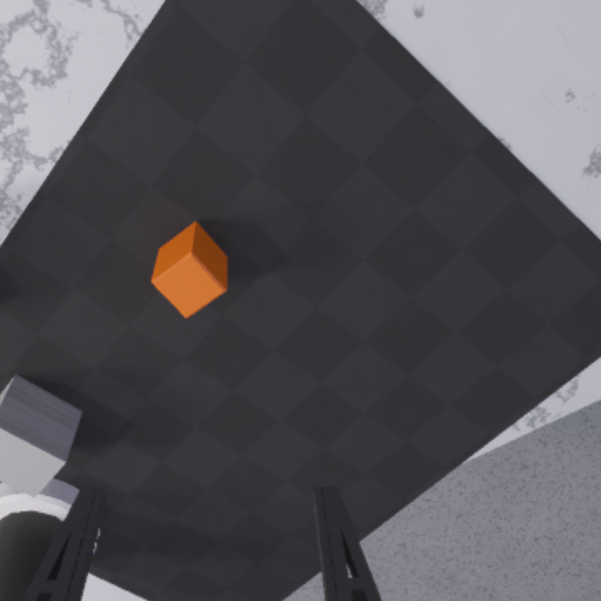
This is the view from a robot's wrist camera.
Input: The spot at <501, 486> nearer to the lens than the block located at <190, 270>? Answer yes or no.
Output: No.
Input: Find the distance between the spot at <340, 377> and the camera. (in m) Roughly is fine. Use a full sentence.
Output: The depth of the spot at <340, 377> is 0.42 m.
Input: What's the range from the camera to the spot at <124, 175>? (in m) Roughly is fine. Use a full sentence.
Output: The spot at <124, 175> has a depth from the camera of 0.35 m.
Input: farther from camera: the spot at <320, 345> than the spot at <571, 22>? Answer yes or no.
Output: Yes.
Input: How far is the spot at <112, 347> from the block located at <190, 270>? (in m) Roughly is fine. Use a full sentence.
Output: The direct distance between the spot at <112, 347> and the block located at <190, 270> works out to 0.10 m.
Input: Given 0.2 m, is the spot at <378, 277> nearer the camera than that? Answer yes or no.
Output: No.
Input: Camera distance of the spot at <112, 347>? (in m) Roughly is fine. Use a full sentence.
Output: The distance between the camera and the spot at <112, 347> comes out to 0.40 m.
